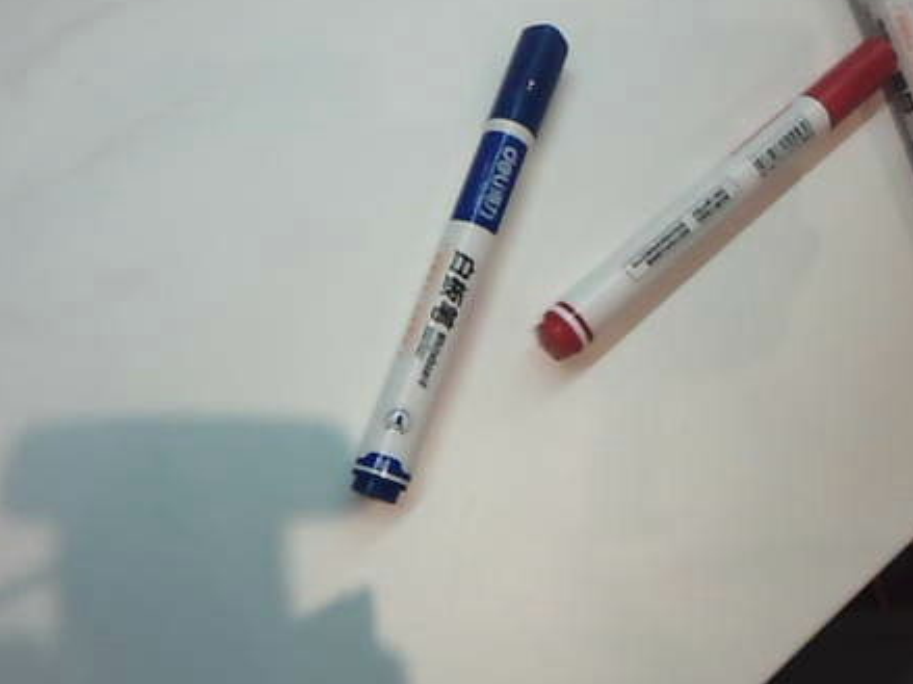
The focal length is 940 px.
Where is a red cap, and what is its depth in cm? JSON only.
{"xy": [853, 80], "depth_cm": 29.6}
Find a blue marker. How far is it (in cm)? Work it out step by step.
Location: (385, 458)
Opposite edges: (372, 497), (545, 25)
Apparent span = √((545 − 372)² + (497 − 25)²) = 503 px
Actual span ≈ 14.4 cm
Depth = focal length × actual span ÷ apparent span = 940 × 14.4 ÷ 503 = 26.9 cm
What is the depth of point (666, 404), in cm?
28.2
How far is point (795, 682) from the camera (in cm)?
88.2
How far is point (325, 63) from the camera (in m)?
0.274
